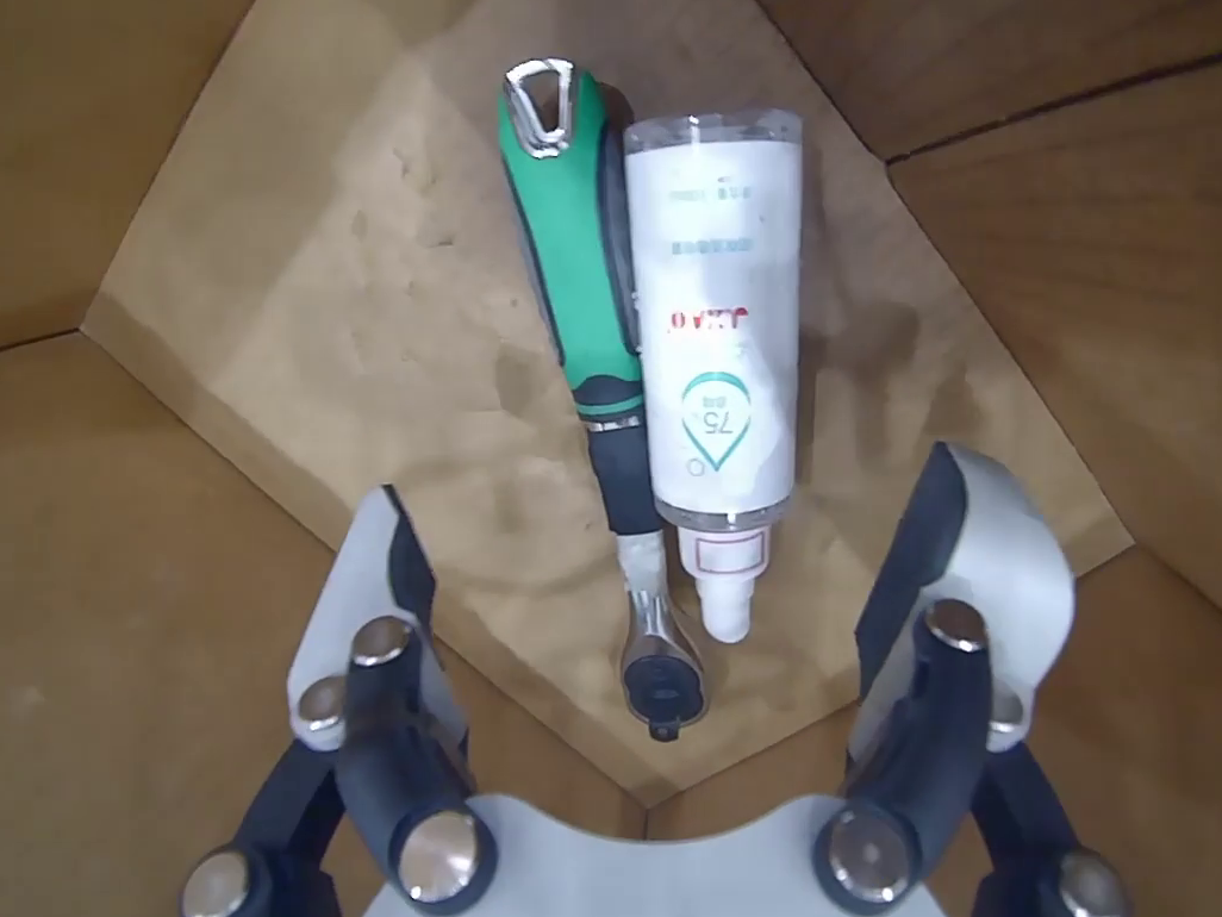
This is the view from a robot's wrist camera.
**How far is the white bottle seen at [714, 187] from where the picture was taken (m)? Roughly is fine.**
I'd say 0.12 m.

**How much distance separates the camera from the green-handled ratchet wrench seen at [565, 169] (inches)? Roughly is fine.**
I'd estimate 5 in.

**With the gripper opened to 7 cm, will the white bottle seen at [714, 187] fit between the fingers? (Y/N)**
Y

